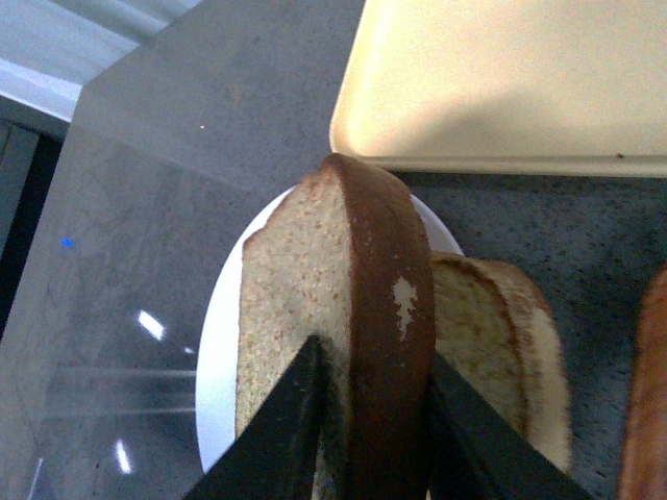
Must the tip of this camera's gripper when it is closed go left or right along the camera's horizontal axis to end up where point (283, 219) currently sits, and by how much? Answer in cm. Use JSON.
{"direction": "left", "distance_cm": 2.3}

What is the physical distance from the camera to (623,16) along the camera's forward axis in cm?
16.3

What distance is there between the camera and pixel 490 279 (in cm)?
12.5

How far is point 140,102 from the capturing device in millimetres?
633

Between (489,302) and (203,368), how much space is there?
0.230 meters

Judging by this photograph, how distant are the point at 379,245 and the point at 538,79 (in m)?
0.148

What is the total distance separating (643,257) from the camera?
14.1cm

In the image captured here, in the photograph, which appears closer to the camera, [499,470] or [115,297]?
[499,470]

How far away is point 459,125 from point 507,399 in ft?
0.460

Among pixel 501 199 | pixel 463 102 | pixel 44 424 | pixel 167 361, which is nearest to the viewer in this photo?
pixel 501 199

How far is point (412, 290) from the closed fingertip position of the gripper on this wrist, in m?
0.024

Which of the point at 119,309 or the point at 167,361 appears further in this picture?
the point at 119,309

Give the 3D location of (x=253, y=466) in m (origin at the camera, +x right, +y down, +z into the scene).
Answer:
(-0.012, 0.031, 0.061)

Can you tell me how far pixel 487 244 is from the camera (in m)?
0.185

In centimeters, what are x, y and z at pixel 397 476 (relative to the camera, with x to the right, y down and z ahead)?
(1.2, 4.2, 7.8)

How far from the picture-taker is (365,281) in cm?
8.0

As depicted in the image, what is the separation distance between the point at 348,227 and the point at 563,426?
0.083 meters

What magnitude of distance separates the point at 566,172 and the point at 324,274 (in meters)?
0.123

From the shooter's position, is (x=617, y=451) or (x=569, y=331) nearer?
(x=617, y=451)

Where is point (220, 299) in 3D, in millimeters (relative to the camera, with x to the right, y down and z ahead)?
(-80, 31, 292)

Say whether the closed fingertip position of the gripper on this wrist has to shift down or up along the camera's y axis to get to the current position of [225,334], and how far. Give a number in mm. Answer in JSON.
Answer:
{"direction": "down", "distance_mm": 33}

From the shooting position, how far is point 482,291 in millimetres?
126

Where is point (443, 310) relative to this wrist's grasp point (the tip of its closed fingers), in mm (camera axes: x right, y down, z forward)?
(27, -5, 32)

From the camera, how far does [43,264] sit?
850 mm

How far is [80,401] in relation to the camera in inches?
20.67

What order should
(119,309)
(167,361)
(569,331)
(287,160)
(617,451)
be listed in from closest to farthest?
(617,451), (569,331), (287,160), (167,361), (119,309)

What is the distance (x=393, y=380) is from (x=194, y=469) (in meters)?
0.311
